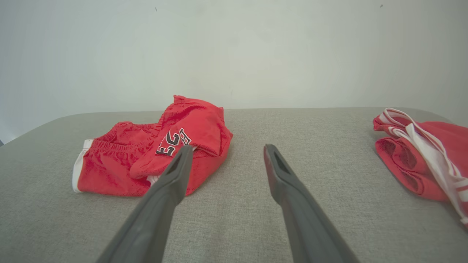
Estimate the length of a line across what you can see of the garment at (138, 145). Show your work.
True span: about 21.2 cm
Edge pixels: (83, 147), (229, 144)
Apparent span = sqrt((229 - 83)^2 + (147 - 144)^2) = 146 px
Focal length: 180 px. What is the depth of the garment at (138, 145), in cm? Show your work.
Distance = focal length * true span / apparent span = 180 * 21.2 / 146 = 26.1 cm
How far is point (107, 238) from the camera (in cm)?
18.0
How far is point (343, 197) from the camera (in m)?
0.19
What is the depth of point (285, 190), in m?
0.08
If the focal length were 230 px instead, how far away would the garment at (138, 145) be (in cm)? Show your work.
Distance = focal length * true span / apparent span = 230 * 21.2 / 146 = 33.4 cm
